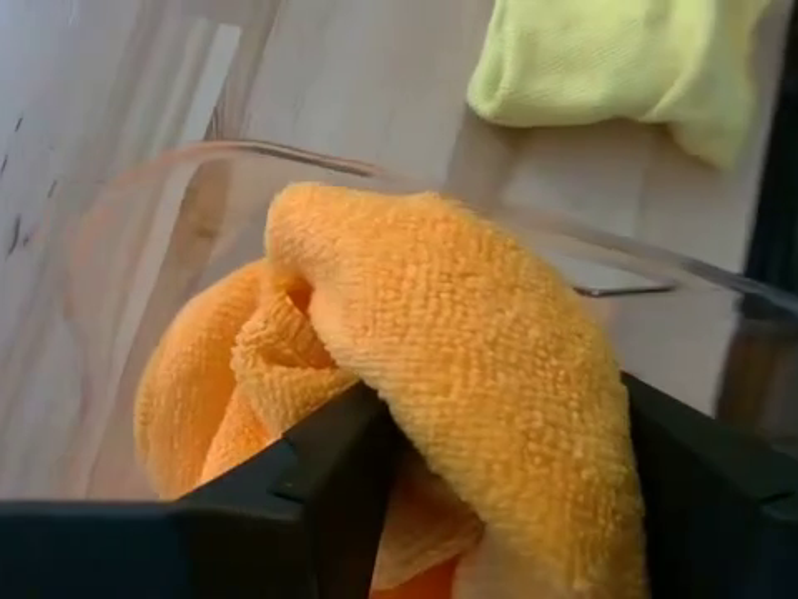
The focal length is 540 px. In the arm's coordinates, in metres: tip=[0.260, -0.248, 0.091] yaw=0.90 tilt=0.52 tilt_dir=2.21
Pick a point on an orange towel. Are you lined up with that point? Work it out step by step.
Orange towel: at (453, 333)
Spot straight below the gripper: (505, 397)
Gap right in the image: about -0.014 m
Gap up in the image: about 0.010 m
Image right, in the arm's axes = (cos(yaw), sin(yaw)) = (cos(0.90), sin(0.90)) = (0.622, 0.783)
Image up, in the arm's axes = (-sin(yaw), cos(yaw)) = (-0.783, 0.622)
Move = gap right * image right + gap up * image up = -0.014 * (0.622, 0.783) + 0.010 * (-0.783, 0.622) = (-0.017, -0.005) m
Goal = tip + move = (0.260, -0.248) + (-0.017, -0.005) = (0.243, -0.253) m
Distance to move = sqrt((-0.017)^2 + (-0.005)^2) = 0.018 m
Lined up (within 0.02 m)? 0.018 < 0.02, so yes
